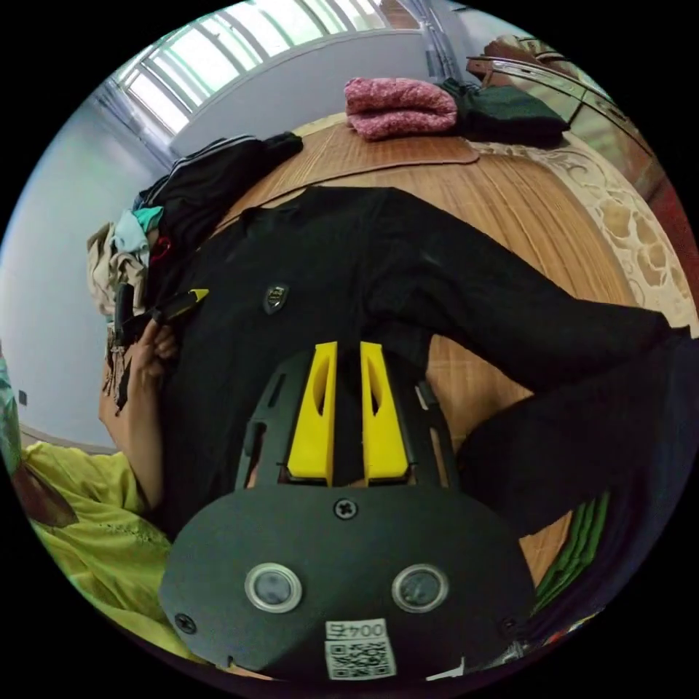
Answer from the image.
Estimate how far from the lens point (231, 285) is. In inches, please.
approximately 13.9 in

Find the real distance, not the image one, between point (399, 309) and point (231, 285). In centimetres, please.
approximately 32.7 cm

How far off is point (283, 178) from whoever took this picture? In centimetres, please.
approximately 47.5 cm

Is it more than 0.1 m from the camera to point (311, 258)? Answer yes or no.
yes

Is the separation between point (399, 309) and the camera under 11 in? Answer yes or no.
yes

